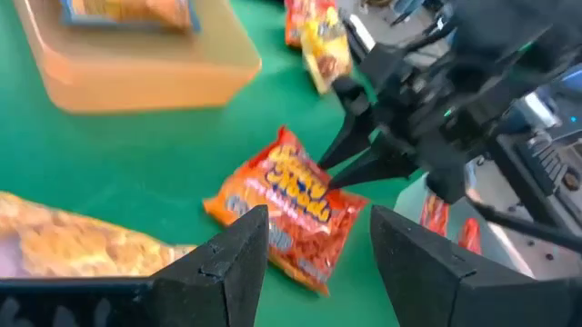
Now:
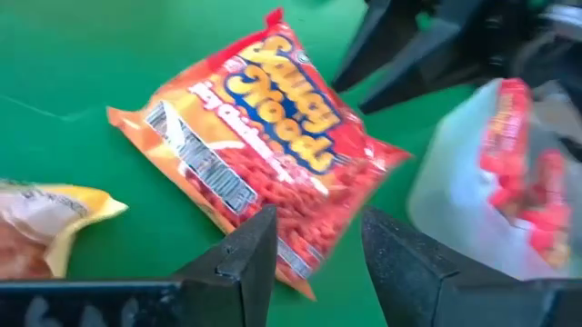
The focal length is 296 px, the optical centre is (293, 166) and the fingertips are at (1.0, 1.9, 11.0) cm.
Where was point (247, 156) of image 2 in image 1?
[285, 218]
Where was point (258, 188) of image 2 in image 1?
[293, 236]
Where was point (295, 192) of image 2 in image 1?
[313, 235]
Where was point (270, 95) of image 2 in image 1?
[290, 181]
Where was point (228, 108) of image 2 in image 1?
[270, 192]
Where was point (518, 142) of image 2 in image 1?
[442, 216]
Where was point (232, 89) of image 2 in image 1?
[270, 180]
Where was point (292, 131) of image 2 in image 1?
[306, 199]
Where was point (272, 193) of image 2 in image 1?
[301, 238]
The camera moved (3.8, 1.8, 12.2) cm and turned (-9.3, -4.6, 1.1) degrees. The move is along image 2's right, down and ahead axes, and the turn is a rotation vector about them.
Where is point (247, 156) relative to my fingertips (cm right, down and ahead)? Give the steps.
Same point in image 1: (285, 218)
Lens distortion: small
Corrected for the turn = (285, 218) rotated by (9.3, 4.6, -1.1) degrees = (309, 169)
Shift in x = 309 − 247 = 62 px
Pixels from centre = 309 − 293 = 16 px
Depth = (focal length × move right − pixels from centre × move ahead) ÷ shift = (296 × 3.8 − 16 × 12.2) ÷ 62 = (1124.8 − 195.2) ÷ 62 = 929.6 ÷ 62 = 15.0 cm
Right of the camera = (x − centre x) × depth ÷ focal length = (247 − 293) × 15.0 ÷ 296 = -2.3 cm
Down from the camera = (y − centre y) × depth ÷ focal length = (156 − 166) × 15.0 ÷ 296 = -0.5 cm
From the fingertips = (right, down, depth) − fingertips = (-2.3, -0.5, 15.0) − (1.0, 1.9, 11.0) = (-3.3, -2.4, 4.0) cm
Between the fingers? no
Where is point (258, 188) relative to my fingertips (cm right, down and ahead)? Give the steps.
Same point in image 1: (293, 236)
Lens distortion: small
Corrected for the turn = (293, 236) rotated by (9.3, 4.6, -1.1) degrees = (317, 187)
Shift in x = 317 − 258 = 59 px
Pixels from centre = 317 − 293 = 24 px
Depth = (focal length × move right − pixels from centre × move ahead) ÷ shift = (296 × 3.8 − 24 × 12.2) ÷ 59 = (1124.8 − 292.8) ÷ 59 = 832 ÷ 59 = 14.1 cm
Right of the camera = (x − centre x) × depth ÷ focal length = (258 − 293) × 14.1 ÷ 296 = -1.7 cm
Down from the camera = (y − centre y) × depth ÷ focal length = (188 − 166) × 14.1 ÷ 296 = 1.0 cm
From the fingertips = (right, down, depth) − fingertips = (-1.7, 1.0, 14.1) − (1.0, 1.9, 11.0) = (-2.7, -0.9, 3.1) cm
Between the fingers? no
